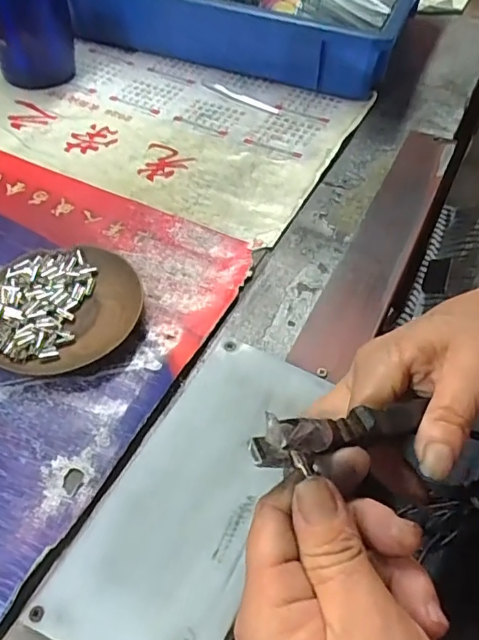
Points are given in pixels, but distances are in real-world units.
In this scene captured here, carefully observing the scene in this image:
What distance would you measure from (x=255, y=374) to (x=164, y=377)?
61 mm

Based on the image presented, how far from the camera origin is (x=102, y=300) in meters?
0.398

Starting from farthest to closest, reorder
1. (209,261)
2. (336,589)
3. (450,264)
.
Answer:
1. (450,264)
2. (209,261)
3. (336,589)

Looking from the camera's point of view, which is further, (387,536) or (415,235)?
(415,235)

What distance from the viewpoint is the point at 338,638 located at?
167mm

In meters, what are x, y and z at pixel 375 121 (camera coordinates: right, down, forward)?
(0.143, -0.208, 0.561)

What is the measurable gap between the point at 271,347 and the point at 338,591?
0.713ft

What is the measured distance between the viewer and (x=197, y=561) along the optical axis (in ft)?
0.939

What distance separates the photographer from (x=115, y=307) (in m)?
0.392

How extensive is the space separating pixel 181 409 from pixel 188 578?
0.103m

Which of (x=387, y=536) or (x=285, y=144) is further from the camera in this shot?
(x=285, y=144)

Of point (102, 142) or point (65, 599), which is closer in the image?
point (65, 599)

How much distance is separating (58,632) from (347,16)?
0.575 metres

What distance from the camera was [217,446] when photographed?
33.0 cm

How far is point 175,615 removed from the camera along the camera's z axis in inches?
10.63

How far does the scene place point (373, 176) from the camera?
0.506 m

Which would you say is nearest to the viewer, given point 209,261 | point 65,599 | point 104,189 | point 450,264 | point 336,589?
point 336,589

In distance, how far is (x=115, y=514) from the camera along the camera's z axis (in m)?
0.303

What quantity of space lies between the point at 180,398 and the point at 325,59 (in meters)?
0.404

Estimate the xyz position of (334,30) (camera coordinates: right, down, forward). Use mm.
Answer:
(93, -280, 521)

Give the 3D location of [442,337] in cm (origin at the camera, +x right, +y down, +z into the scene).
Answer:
(10.1, 0.9, 26.5)

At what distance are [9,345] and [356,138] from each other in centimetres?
37.6

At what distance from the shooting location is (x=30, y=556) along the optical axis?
29.2 cm
